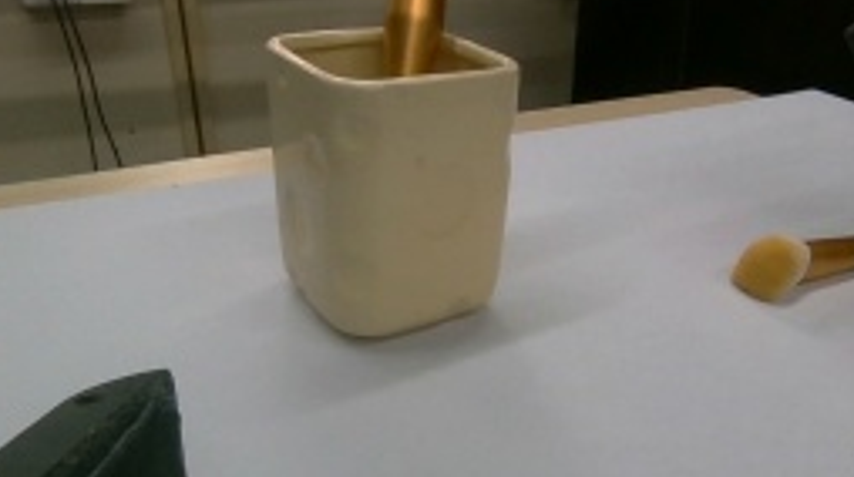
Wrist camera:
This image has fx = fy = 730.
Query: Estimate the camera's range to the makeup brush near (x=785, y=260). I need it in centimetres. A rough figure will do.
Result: 35 cm
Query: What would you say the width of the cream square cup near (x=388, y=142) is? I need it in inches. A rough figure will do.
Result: 4 in
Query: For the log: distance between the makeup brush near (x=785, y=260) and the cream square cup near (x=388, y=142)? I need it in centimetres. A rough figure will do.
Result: 21 cm
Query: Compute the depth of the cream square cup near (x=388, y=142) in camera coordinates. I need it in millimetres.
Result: 256 mm
